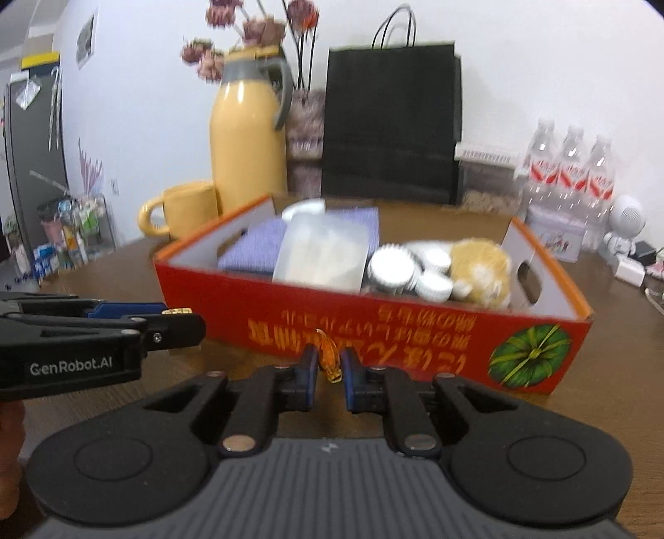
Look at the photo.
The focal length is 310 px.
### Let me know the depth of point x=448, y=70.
38.7 cm

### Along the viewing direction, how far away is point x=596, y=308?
27.5 cm

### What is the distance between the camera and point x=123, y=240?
144.7 cm

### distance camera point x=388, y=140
49.9 cm

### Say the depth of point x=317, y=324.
19.8 cm

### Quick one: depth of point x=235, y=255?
26.8 cm

